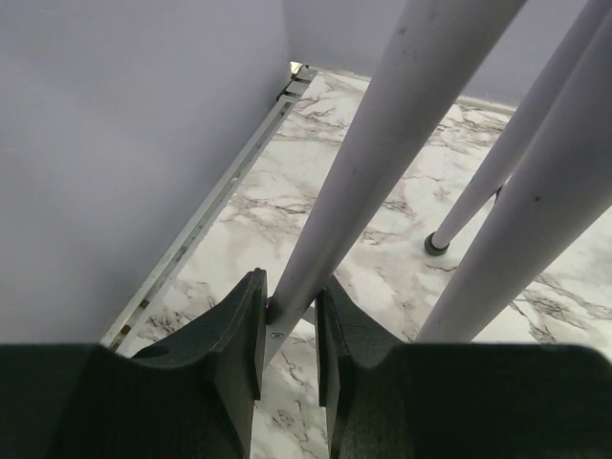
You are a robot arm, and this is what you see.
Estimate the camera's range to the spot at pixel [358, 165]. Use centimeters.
It's about 7.2 cm away.
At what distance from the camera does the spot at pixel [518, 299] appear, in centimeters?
It's about 30.2 cm away.
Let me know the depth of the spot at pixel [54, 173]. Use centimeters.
Approximately 25.1 cm.
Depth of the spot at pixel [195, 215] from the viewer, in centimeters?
Depth: 39.2 cm.
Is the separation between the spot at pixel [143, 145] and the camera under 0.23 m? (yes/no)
No.
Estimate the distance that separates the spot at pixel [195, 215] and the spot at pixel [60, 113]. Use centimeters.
16.7 cm or so.
